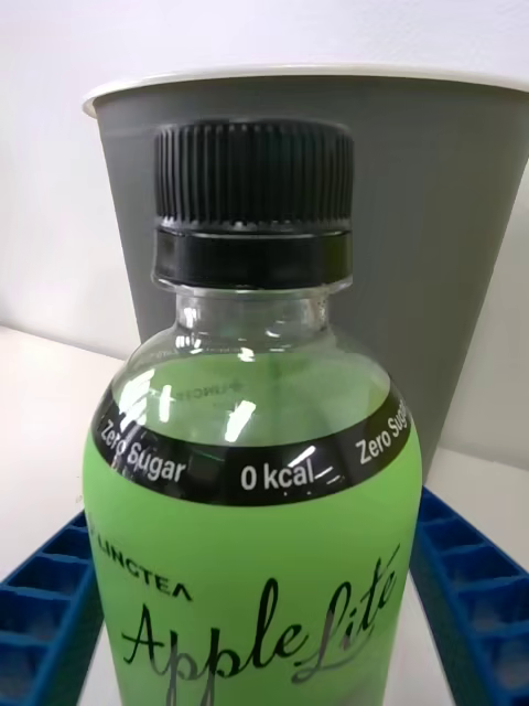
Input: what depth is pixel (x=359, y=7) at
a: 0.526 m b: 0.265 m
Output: b
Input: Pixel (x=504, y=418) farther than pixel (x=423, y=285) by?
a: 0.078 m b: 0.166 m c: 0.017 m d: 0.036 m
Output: b
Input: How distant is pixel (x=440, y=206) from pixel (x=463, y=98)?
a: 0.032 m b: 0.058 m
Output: a
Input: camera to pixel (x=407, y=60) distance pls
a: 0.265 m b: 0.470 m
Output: a
